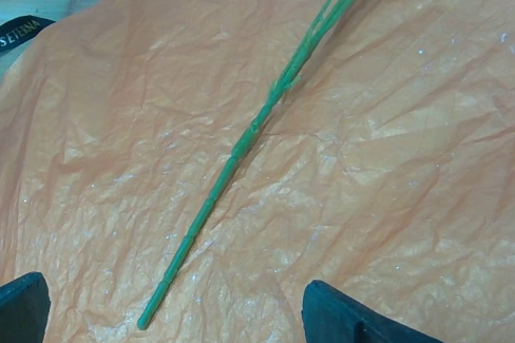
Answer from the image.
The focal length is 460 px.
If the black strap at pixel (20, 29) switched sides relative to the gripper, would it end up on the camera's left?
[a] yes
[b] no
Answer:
b
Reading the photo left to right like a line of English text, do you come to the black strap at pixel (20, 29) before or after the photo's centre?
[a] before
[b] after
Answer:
a
